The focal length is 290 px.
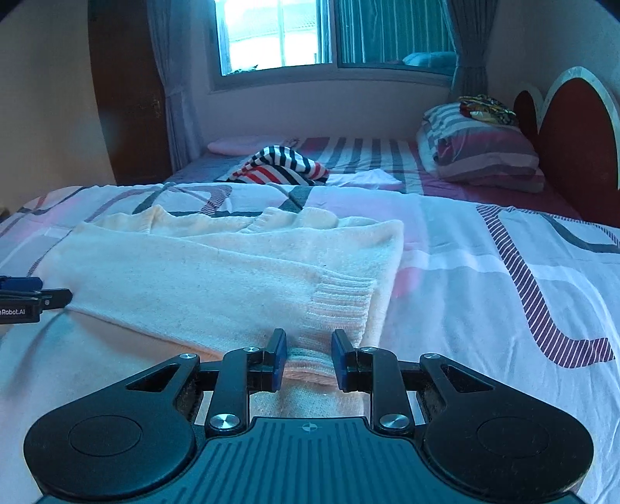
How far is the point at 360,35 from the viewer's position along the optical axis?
136.2 centimetres

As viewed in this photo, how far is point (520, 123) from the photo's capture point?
3.815 feet

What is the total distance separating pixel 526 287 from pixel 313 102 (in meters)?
1.74

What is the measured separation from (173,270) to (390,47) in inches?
77.81

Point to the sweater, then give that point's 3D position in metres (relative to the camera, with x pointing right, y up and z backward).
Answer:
(232, 271), at (-0.061, -0.003, -0.219)

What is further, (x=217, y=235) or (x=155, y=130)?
(x=155, y=130)

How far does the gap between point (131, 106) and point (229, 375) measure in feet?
8.37

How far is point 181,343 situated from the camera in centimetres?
16.3

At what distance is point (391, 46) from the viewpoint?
1.42 m

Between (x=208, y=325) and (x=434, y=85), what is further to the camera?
(x=434, y=85)

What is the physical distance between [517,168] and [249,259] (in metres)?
1.14

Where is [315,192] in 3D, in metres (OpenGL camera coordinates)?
(0.006, 0.091, -0.341)

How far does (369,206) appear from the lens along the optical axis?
1.001 feet

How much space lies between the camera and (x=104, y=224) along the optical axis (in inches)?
12.49

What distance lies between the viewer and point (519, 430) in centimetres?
4.3

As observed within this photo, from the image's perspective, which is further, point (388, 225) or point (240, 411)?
point (388, 225)

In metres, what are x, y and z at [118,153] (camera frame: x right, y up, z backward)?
(-1.733, 1.028, -2.037)

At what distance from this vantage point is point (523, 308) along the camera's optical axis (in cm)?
17.2
